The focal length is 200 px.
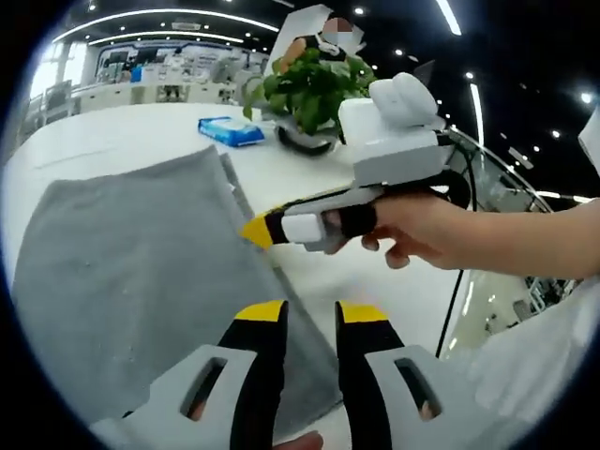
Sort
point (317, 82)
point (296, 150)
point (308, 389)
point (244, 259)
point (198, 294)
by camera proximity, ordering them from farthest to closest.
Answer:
1. point (296, 150)
2. point (317, 82)
3. point (244, 259)
4. point (198, 294)
5. point (308, 389)

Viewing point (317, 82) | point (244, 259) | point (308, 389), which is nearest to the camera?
point (308, 389)

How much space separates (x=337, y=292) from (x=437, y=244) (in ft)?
0.371

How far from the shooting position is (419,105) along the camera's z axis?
0.321 feet

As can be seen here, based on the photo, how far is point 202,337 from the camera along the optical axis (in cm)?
11.4

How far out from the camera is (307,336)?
0.143m

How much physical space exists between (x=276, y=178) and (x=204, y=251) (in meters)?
0.224

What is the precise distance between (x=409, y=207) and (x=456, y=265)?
6.7 cm

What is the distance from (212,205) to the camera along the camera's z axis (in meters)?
0.225

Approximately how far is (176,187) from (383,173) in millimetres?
253

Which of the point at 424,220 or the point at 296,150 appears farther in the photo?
the point at 296,150

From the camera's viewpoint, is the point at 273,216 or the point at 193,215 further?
the point at 193,215

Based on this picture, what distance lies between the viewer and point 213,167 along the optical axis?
0.271 m

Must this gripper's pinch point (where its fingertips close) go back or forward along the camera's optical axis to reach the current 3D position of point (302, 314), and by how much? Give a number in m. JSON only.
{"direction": "forward", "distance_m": 0.035}

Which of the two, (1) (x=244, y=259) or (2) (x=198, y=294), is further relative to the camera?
(1) (x=244, y=259)

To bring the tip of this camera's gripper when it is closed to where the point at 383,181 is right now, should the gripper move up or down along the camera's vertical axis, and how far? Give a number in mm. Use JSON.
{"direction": "up", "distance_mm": 77}

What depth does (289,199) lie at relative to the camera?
0.318 meters

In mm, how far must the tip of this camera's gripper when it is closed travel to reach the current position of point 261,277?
66

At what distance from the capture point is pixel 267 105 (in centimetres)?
46.7

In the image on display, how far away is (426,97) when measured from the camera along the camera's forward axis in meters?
0.097

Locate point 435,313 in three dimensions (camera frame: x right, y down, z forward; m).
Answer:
(0.174, 0.128, 0.209)

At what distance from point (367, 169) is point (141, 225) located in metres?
0.230

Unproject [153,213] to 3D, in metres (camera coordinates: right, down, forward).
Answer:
(-0.180, -0.008, 0.180)

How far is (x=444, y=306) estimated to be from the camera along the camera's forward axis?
0.738 feet

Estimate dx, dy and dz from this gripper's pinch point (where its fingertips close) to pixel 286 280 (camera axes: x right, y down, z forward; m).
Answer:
(-0.018, 0.008, 0.061)

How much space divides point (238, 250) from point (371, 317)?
0.478ft

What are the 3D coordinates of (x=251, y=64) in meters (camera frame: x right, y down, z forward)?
(-1.461, -4.050, 3.833)
